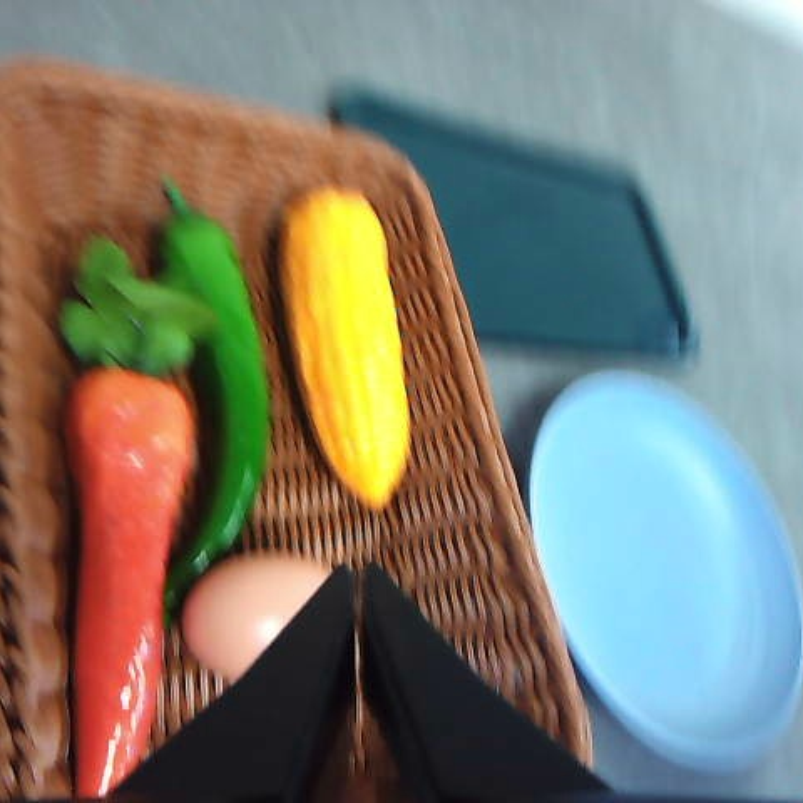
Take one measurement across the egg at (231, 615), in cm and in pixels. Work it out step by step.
Physical size ≈ 4.4 cm
Opposite edges: (194, 657), (285, 556)
Size in the image = √((285 - 194)² + (657 - 556)²) = 136 px
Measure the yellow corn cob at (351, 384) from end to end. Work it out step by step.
Physical size ≈ 13.9 cm
Opposite edges: (322, 188), (370, 506)
Size in the image = √((370 - 322)² + (506 - 188)²) = 322 px
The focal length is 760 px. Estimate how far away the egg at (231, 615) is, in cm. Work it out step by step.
Distance = focal length × physical size / size in the image = 760 × 4.4 / 136 = 24.6 cm
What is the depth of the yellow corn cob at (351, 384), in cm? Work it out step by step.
Distance = focal length × physical size / size in the image = 760 × 13.9 / 322 = 32.8 cm
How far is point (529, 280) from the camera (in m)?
0.467
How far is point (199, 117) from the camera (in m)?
0.310
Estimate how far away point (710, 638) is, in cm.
43.0
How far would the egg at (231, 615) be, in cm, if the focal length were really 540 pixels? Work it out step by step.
Distance = focal length × physical size / size in the image = 540 × 4.4 / 136 = 17.5 cm
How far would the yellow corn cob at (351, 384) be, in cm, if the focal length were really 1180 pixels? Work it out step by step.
Distance = focal length × physical size / size in the image = 1180 × 13.9 / 322 = 50.9 cm
